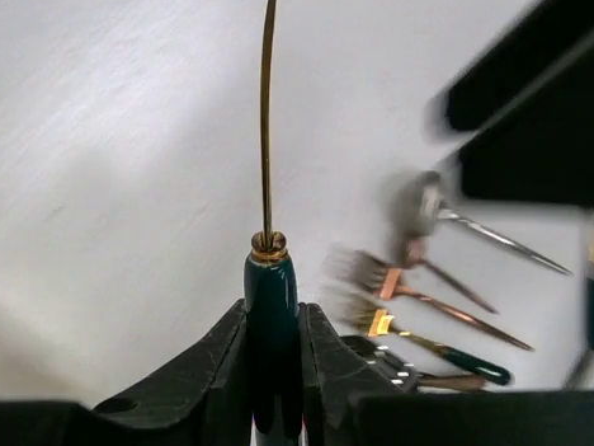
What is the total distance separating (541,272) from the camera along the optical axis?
44.4 centimetres

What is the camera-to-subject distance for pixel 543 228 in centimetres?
44.4

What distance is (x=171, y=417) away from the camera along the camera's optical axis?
62 mm

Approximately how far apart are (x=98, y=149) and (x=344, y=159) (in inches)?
6.39

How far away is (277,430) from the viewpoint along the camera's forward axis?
12.4cm

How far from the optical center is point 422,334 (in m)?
0.384

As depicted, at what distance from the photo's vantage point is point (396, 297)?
14.70 inches

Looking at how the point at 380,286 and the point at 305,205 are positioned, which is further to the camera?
the point at 380,286

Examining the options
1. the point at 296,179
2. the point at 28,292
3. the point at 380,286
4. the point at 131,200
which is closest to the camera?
the point at 28,292

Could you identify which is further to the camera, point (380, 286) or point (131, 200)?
point (380, 286)

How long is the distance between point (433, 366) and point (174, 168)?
24.8 centimetres

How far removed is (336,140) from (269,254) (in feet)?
0.818

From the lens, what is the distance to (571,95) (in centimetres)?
9.0

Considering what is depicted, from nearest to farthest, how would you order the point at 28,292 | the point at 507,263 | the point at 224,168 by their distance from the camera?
1. the point at 28,292
2. the point at 224,168
3. the point at 507,263

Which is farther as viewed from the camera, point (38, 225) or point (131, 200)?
point (131, 200)

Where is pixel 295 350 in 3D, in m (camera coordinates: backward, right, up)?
(-0.119, 0.000, -0.031)

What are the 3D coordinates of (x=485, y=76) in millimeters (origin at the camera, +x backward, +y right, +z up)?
(-137, 51, 39)

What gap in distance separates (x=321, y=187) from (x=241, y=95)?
3.16 inches

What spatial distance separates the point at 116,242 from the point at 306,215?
12.4cm

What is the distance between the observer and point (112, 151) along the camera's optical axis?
0.938 ft

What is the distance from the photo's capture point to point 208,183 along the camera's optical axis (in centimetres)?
31.1

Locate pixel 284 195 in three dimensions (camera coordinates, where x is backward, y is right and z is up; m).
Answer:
(-0.333, -0.008, 0.018)

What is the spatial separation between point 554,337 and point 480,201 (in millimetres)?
417
